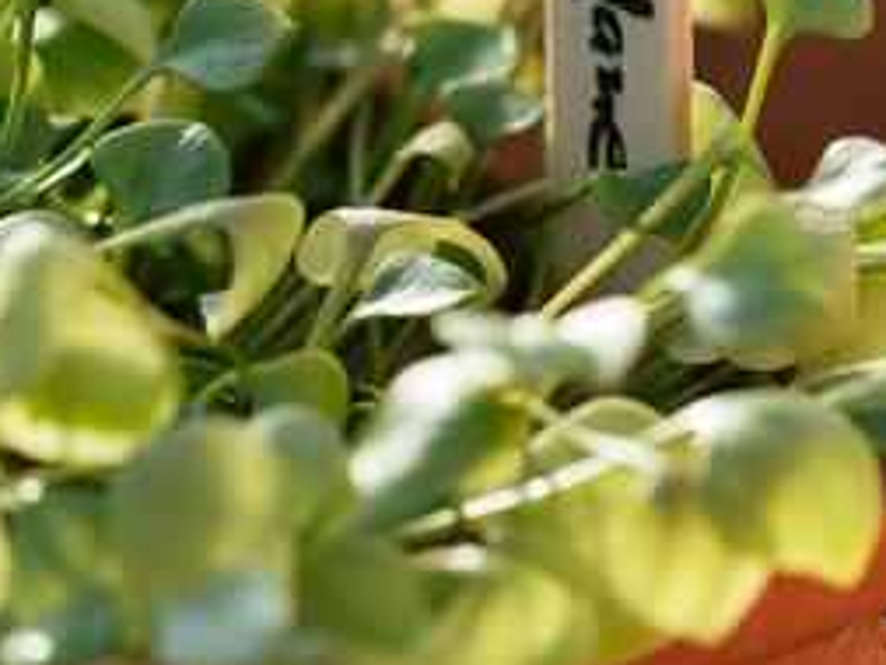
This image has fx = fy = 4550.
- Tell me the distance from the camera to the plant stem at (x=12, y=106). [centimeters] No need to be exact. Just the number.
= 54
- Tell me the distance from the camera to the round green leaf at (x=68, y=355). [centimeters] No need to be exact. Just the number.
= 47
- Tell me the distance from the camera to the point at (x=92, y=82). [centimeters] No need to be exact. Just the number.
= 59
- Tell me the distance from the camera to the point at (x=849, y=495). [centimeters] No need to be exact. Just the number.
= 47
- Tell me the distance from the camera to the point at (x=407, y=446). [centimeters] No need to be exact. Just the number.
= 47
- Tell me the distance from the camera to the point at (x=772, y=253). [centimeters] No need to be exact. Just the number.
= 48
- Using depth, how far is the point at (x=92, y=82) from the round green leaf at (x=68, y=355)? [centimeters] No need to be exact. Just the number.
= 12
